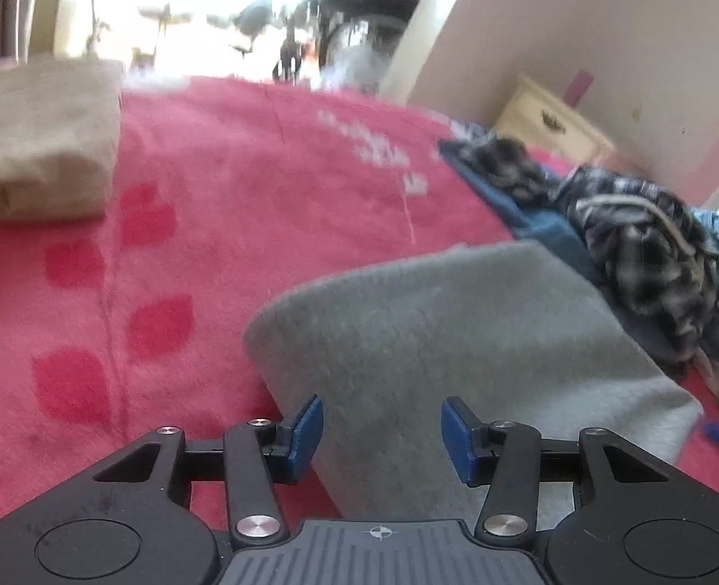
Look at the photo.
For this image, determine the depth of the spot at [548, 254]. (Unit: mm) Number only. 298
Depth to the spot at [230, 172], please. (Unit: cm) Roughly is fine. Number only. 35
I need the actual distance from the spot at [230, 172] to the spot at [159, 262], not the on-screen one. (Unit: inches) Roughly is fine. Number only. 5
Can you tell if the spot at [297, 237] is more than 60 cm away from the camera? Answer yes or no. no
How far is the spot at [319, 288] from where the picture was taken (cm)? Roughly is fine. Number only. 20
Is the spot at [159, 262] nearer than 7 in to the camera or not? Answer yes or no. no
